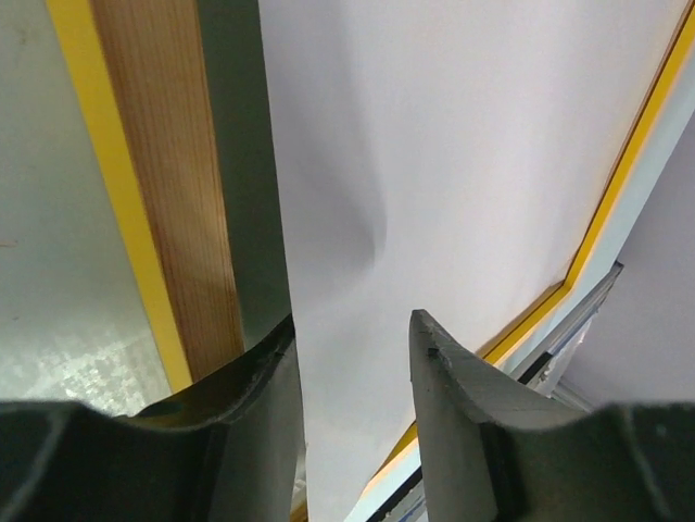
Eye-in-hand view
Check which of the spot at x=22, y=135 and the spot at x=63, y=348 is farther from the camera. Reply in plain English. The more distant is the spot at x=63, y=348.
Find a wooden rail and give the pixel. x=160, y=197
